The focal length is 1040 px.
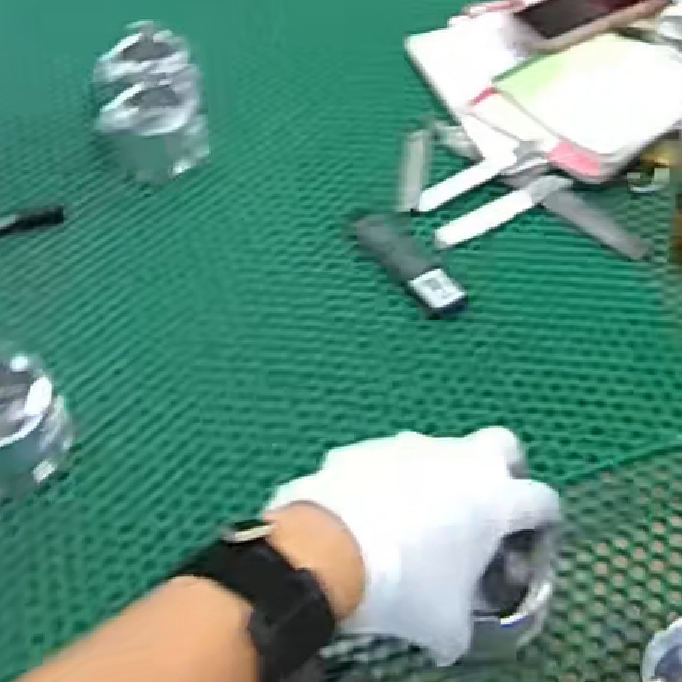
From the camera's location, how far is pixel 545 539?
516 mm

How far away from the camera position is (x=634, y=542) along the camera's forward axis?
0.580m

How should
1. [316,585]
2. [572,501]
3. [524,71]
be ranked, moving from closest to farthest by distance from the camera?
1. [316,585]
2. [572,501]
3. [524,71]

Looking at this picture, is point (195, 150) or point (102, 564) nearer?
point (102, 564)

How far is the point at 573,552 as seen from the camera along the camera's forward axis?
0.583 metres

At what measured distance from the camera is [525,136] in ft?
2.600

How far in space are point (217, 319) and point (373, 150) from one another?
0.654ft

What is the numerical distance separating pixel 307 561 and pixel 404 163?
453 millimetres

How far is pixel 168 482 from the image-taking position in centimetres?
65.7

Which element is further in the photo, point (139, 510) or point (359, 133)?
point (359, 133)

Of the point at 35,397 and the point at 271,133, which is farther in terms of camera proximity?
the point at 271,133

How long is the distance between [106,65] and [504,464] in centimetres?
56.5

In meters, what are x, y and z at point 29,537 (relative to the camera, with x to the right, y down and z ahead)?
(-0.175, 0.111, 0.642)

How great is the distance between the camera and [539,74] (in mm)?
822

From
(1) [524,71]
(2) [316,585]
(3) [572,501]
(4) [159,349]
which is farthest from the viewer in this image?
(1) [524,71]

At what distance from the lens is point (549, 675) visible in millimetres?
540

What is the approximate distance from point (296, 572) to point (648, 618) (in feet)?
0.786

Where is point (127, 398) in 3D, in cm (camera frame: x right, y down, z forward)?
(-13.2, 3.6, 69.8)

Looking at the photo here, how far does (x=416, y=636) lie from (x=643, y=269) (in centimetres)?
36.0

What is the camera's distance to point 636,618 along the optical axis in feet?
1.813

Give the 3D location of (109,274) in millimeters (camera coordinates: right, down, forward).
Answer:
(-163, -49, 792)

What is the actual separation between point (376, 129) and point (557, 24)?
186 millimetres

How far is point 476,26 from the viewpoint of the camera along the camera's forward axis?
0.897m
